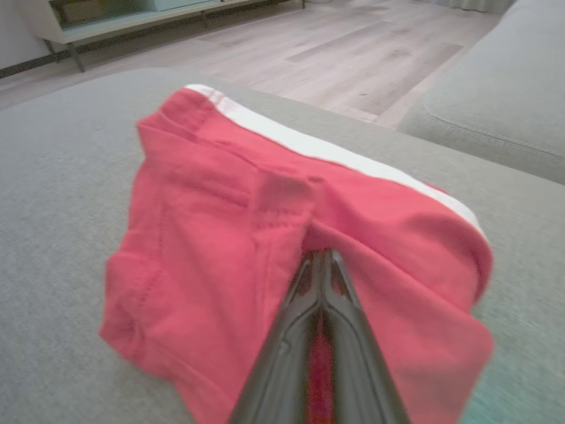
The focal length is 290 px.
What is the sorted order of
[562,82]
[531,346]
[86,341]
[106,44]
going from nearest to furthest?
1. [531,346]
2. [86,341]
3. [562,82]
4. [106,44]

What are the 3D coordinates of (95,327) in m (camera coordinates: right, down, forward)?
(-0.094, 0.058, 0.151)

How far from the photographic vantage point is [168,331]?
0.355 ft

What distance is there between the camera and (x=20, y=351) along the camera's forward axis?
148 millimetres

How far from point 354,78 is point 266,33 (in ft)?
3.175

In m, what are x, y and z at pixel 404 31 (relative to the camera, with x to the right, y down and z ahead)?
(0.863, -1.278, 2.042)

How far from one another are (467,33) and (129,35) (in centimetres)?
229.6

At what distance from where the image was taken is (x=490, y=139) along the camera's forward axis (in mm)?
355

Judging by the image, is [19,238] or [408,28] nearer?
[19,238]

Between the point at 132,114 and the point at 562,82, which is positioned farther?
the point at 562,82

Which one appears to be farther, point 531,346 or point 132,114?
point 132,114

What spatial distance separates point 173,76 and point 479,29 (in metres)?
2.583

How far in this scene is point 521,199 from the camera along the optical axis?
196 mm

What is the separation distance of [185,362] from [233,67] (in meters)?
1.704

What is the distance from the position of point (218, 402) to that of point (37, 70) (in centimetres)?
222.4

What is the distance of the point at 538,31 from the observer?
0.618 metres

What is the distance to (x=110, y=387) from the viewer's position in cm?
12.9

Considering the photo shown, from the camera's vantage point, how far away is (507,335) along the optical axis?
0.388 ft

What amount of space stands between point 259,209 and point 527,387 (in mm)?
133

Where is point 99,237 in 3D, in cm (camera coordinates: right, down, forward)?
(-11.6, 1.7, 19.6)

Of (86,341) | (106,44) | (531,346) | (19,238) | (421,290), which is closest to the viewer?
(421,290)

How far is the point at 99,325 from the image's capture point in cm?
15.1

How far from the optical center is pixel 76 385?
132 mm
